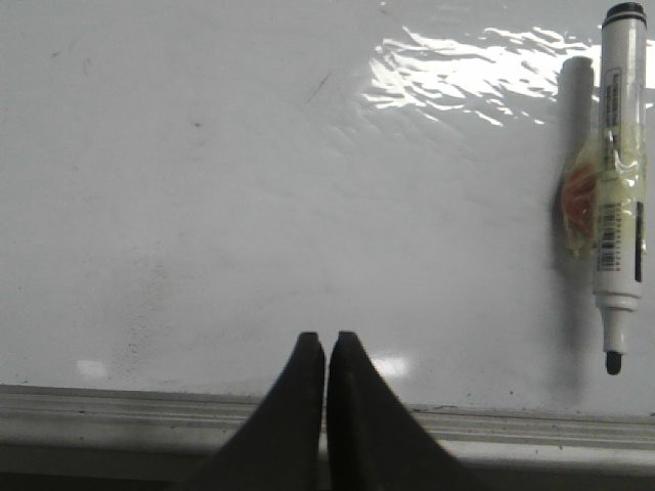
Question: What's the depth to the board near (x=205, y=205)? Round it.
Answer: Depth: 21 centimeters.

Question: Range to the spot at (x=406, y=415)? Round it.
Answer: Close to 8 centimeters.

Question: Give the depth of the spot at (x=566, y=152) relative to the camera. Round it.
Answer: Close to 21 centimeters.

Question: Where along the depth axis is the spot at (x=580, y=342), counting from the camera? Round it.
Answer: It's 19 centimeters away.

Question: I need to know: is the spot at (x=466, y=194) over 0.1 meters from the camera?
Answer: yep

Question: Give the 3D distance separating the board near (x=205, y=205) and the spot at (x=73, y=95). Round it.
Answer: About 8 centimeters.

